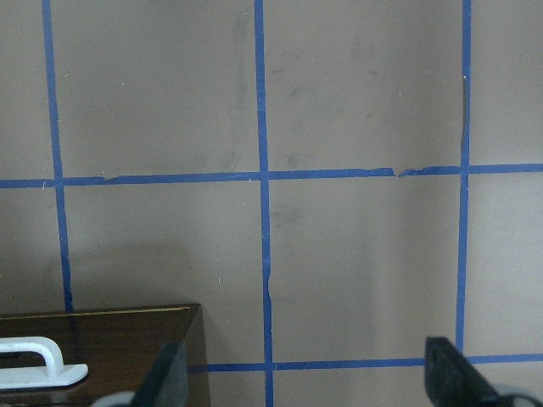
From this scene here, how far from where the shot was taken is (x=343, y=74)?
1.494 feet

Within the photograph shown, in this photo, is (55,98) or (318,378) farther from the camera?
(318,378)

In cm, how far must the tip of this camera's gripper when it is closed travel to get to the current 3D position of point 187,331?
28.7

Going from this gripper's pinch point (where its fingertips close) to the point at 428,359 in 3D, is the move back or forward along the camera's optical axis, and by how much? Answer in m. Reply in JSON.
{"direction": "back", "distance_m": 0.018}

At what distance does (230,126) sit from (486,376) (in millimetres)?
448

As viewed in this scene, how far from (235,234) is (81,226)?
18.6 cm

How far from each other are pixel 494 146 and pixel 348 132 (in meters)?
0.174

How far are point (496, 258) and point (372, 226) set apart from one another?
15.9cm

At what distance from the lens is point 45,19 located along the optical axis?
1.466ft

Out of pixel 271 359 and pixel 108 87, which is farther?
pixel 271 359

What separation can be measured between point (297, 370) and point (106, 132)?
0.372m

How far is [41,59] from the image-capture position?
1.483ft

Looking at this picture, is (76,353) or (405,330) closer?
(76,353)

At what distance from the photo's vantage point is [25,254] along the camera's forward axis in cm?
47.8

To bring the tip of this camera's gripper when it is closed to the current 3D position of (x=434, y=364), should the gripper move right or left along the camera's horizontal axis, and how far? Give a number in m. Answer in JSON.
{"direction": "right", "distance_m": 0.044}

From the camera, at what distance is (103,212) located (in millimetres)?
473

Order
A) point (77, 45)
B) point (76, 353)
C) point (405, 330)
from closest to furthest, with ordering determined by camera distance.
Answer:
point (76, 353)
point (77, 45)
point (405, 330)

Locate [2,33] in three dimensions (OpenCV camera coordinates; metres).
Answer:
(-0.310, -0.197, 0.448)

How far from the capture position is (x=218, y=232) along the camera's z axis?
0.476m

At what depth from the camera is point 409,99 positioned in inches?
18.06

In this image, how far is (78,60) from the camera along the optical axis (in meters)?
0.452

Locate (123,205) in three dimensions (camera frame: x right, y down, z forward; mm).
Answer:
(-179, 1, 472)

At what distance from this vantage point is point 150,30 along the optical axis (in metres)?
0.449

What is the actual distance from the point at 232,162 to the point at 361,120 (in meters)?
0.158

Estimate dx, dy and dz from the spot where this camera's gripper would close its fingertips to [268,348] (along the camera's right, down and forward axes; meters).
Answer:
(-0.017, 0.122, 0.333)

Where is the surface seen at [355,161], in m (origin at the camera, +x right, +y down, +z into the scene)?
(0.098, -0.052, 0.467)

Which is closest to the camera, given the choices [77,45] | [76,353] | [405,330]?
[76,353]
